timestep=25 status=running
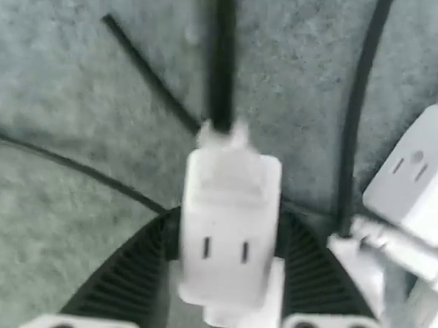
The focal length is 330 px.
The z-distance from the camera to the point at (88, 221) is 0.145 m.
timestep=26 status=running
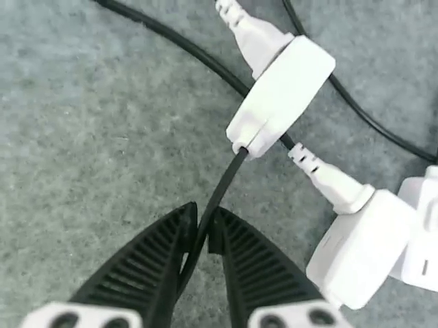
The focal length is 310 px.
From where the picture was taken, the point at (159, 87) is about 0.153 m away.
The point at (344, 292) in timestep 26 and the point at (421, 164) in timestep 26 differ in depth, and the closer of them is the point at (344, 292) in timestep 26.
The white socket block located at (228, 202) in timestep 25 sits 0.109 m from the camera.
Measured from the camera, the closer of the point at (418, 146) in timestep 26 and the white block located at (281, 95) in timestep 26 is the white block located at (281, 95) in timestep 26.
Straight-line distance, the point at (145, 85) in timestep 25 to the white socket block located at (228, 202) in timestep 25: 0.060 m.
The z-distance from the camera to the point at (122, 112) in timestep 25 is 0.136 m.
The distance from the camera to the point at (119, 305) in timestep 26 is 0.078 m.
